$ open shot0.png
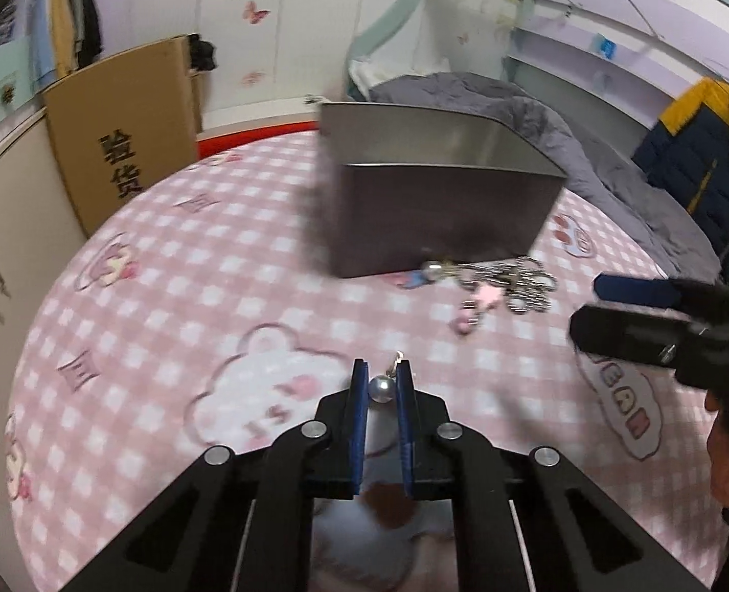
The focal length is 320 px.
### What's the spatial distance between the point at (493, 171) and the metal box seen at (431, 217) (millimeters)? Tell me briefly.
I'd say 40 millimetres.

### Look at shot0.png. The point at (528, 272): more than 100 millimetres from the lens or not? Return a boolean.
True

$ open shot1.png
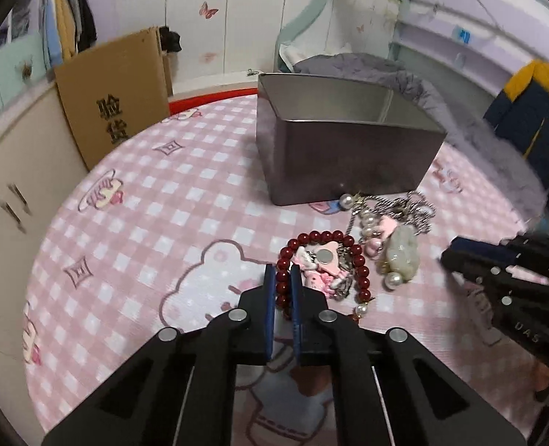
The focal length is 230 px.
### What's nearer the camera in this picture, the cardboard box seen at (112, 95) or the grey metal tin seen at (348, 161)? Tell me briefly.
The grey metal tin is the nearer one.

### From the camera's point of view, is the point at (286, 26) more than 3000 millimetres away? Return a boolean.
False

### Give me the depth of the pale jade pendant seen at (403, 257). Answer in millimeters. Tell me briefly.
130 millimetres.

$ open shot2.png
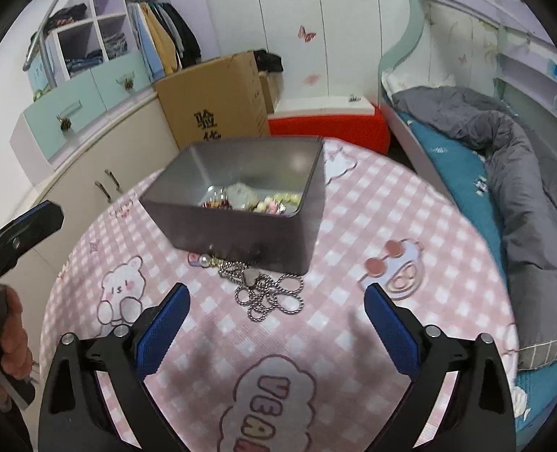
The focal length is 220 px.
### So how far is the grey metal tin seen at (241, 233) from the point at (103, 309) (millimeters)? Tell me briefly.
About 184 millimetres.

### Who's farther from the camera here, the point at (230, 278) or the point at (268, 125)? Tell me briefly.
The point at (268, 125).

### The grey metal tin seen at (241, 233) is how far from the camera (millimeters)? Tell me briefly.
It's roughly 148 millimetres from the lens.

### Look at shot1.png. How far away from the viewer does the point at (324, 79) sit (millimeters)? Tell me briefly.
Roughly 174 millimetres from the viewpoint.

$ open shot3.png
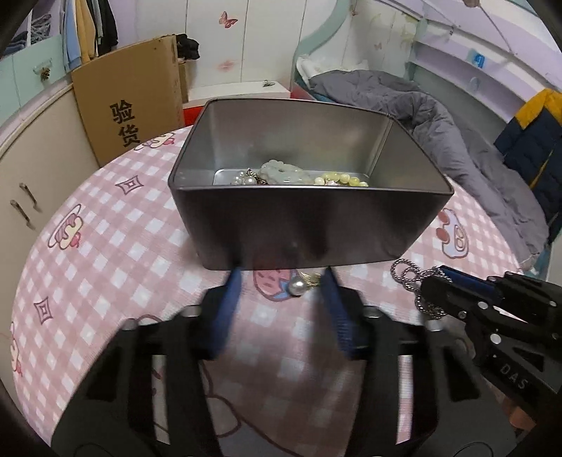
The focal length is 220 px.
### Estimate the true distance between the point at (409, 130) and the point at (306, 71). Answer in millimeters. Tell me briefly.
Estimated: 800 millimetres.

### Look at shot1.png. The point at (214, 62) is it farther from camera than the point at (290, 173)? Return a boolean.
True

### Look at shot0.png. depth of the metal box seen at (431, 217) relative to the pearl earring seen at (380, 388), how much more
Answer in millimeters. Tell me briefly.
By about 27 millimetres.

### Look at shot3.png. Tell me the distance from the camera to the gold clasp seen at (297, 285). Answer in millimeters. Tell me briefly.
About 121 millimetres from the camera.

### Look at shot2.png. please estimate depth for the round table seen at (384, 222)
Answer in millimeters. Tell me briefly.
Roughly 189 millimetres from the viewpoint.

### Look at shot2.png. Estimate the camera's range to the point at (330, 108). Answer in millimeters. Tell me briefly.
Its depth is about 1208 millimetres.

